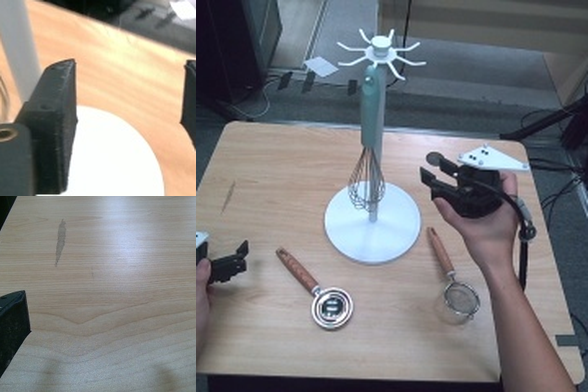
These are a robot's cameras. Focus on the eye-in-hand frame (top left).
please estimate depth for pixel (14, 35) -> The depth is 6.8 in.
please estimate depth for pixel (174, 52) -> The depth is 18.7 in.
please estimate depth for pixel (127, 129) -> The depth is 14.1 in.
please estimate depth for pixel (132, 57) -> The depth is 18.5 in.
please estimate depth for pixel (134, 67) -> The depth is 17.8 in.
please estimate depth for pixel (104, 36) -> The depth is 20.0 in.
